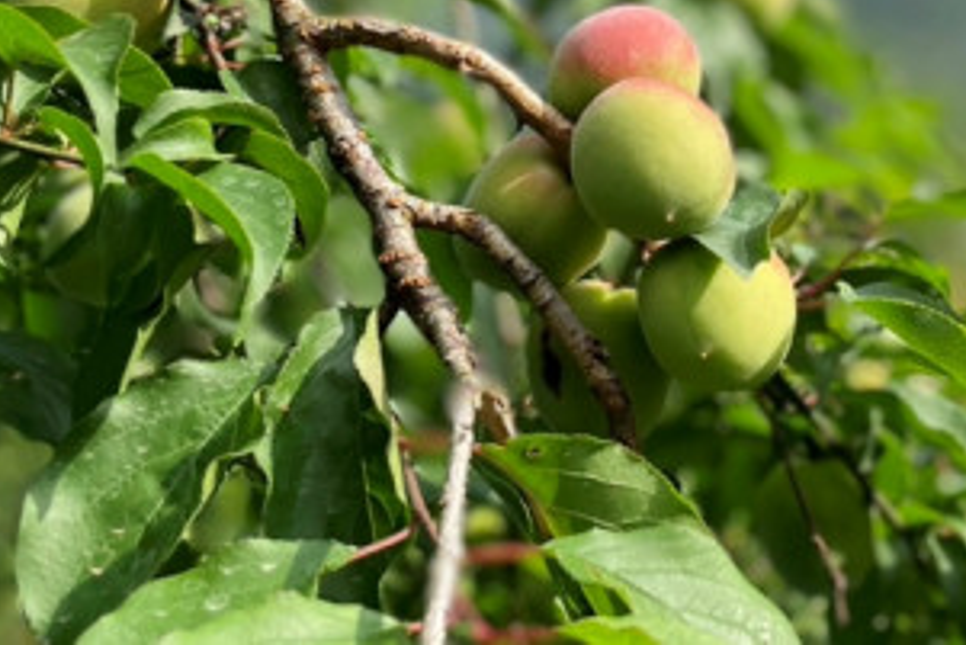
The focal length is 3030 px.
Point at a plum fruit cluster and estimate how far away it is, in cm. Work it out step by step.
Pixel: (643, 203)
Opposite edges: (592, 17), (665, 405)
Span in pixels = √((665 - 592)² + (405 - 17)²) = 395 px
Real span ≈ 9.6 cm
Distance = focal length × real span / span in pixels = 3030 × 9.6 / 395 = 73.6 cm
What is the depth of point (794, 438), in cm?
89.2
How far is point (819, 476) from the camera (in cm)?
88.1
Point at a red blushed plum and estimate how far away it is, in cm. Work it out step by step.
Pixel: (621, 56)
Opposite edges: (550, 72), (691, 40)
Span in pixels = √((691 - 550)² + (72 - 40)²) = 145 px
Real span ≈ 3.7 cm
Distance = focal length × real span / span in pixels = 3030 × 3.7 / 145 = 77.3 cm
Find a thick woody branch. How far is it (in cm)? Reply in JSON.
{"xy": [377, 194], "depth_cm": 71.9}
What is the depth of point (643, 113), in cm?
73.3
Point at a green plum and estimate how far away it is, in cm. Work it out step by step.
Pixel: (653, 162)
Opposite edges: (579, 117), (723, 206)
Span in pixels = √((723 - 579)² + (206 - 117)²) = 169 px
Real span ≈ 4.1 cm
Distance = focal length × real span / span in pixels = 3030 × 4.1 / 169 = 73.5 cm
